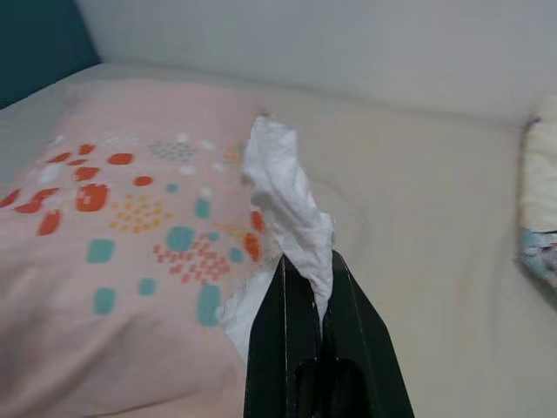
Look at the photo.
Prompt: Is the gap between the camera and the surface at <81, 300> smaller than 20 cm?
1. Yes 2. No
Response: 2

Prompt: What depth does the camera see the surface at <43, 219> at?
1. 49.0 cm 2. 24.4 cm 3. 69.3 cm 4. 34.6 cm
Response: 4

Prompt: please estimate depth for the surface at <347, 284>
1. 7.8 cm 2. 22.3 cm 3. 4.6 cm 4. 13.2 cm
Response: 1

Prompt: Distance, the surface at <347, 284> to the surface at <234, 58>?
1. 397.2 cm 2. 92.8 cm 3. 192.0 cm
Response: 2

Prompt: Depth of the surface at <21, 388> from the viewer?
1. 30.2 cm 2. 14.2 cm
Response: 1

